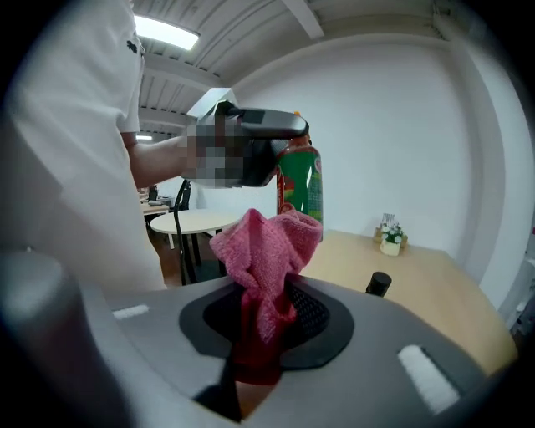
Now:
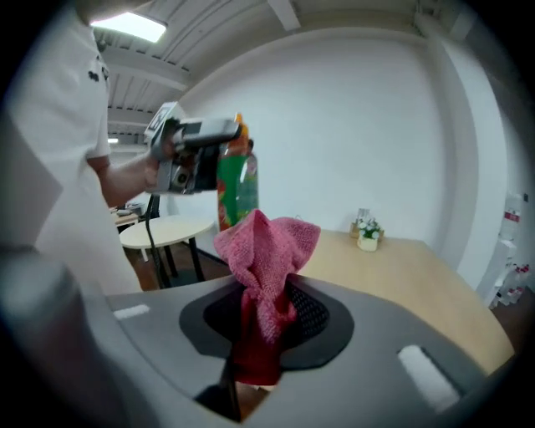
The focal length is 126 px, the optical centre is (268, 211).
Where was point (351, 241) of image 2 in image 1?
[374, 245]
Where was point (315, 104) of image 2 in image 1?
[343, 107]
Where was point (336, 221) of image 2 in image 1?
[361, 225]
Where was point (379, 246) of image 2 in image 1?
[402, 252]
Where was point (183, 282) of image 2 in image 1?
[204, 271]
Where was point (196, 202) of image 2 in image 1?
[224, 198]
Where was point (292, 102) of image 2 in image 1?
[321, 106]
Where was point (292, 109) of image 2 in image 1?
[321, 112]
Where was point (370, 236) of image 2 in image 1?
[393, 240]
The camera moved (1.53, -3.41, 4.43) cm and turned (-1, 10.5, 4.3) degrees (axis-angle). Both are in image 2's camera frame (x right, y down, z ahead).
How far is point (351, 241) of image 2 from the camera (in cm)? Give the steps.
In image 1: (374, 245)
Lens distortion: too large to triangulate
Depth ~ 73.7 cm
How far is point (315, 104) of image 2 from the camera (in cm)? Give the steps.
In image 1: (343, 107)
Lens distortion: too large to triangulate
Depth ~ 78.8 cm
